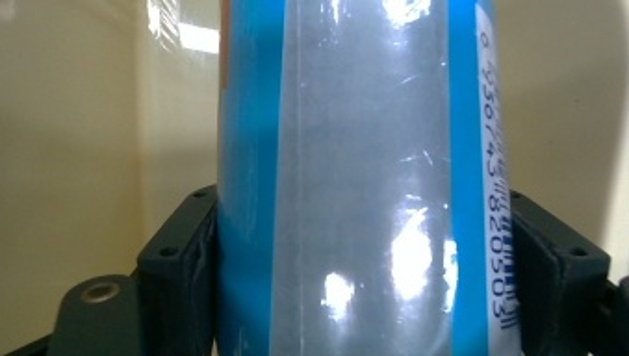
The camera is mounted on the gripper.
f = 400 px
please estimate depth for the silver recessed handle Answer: Not in this picture
